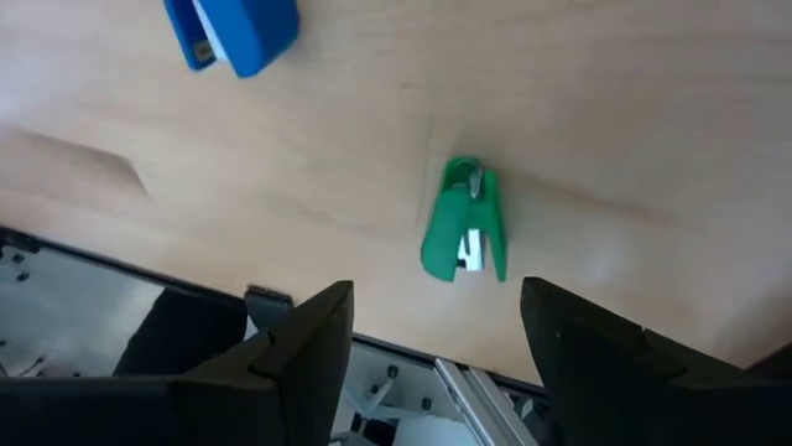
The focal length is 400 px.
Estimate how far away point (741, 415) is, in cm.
4.5
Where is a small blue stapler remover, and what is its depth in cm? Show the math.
Pixel: (240, 31)
Opposite edges: (178, 39), (295, 39)
Apparent size = 295 - 178 = 117 px
Actual size ≈ 2.6 cm
Distance = focal length * actual size / apparent size = 400 * 2.6 / 117 = 8.9 cm
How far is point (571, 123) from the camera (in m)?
0.097
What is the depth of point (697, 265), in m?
0.118
